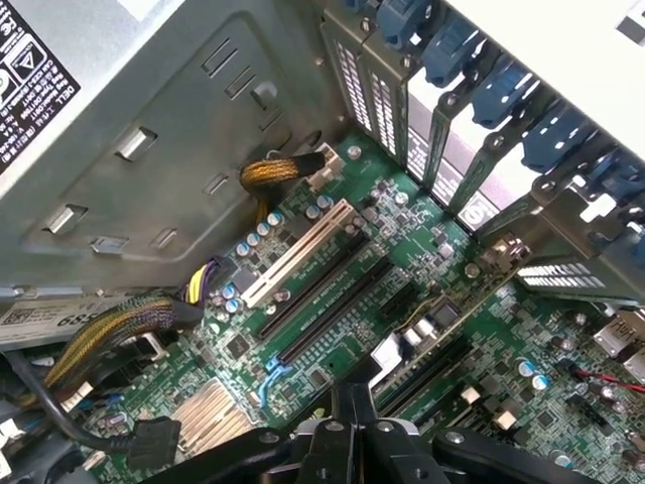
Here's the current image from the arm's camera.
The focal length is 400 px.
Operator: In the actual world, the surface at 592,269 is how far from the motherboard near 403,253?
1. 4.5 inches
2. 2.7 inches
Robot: 1. 4.5 inches
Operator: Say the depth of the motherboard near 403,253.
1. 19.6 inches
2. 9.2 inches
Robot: 2. 9.2 inches
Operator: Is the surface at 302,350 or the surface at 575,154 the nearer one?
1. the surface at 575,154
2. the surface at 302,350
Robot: 1. the surface at 575,154
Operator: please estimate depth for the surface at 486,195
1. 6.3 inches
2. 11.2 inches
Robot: 1. 6.3 inches
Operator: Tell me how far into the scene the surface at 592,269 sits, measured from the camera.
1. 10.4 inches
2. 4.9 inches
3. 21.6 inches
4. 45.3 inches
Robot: 2. 4.9 inches
